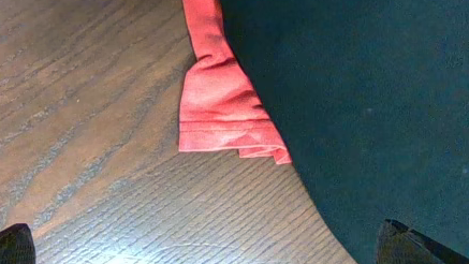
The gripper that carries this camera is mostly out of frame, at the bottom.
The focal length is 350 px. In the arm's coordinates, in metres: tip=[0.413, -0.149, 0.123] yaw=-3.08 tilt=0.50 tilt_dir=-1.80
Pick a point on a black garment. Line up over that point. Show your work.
Black garment: at (387, 23)
Going straight down, the gripper lands at: (171, 188)
Error right in the picture: about 0.148 m
Error up in the picture: about 0.112 m
Picture right, in the arm's axes = (cos(yaw), sin(yaw)) = (cos(-3.08), sin(-3.08)) = (-0.998, -0.062)
Picture up, in the arm's axes = (-sin(yaw), cos(yaw)) = (0.062, -0.998)
Move = error right * picture right + error up * picture up = 0.148 * (-0.998, -0.062) + 0.112 * (0.062, -0.998) = (-0.141, -0.121) m
Goal = tip + move = (0.413, -0.149) + (-0.141, -0.121) = (0.272, -0.270) m
Distance to move = sqrt((-0.141)^2 + (-0.121)^2) = 0.186 m
Lined up before moving (within 0.02 m)? 0.186 >= 0.02, so no
